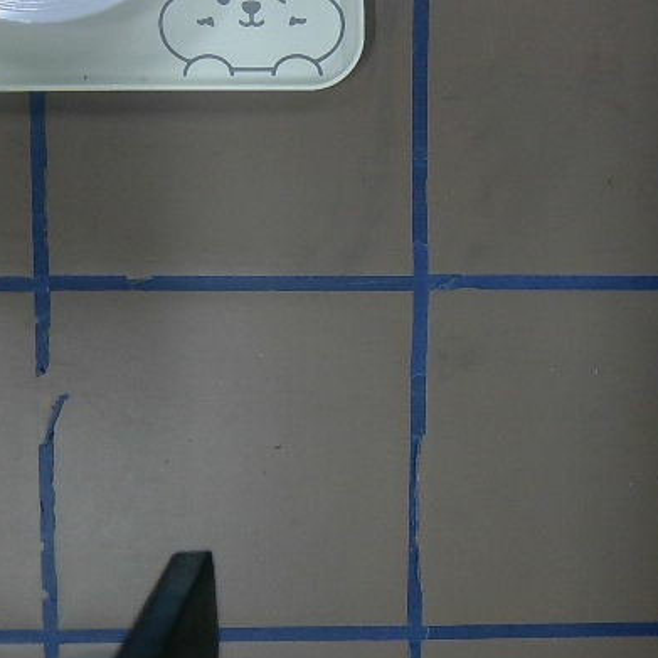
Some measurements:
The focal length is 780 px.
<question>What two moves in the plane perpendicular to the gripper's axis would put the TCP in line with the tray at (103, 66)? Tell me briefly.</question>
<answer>Move 19cm left and 16cm up.</answer>
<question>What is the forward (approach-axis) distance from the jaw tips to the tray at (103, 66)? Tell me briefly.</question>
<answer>35cm along the approach axis.</answer>
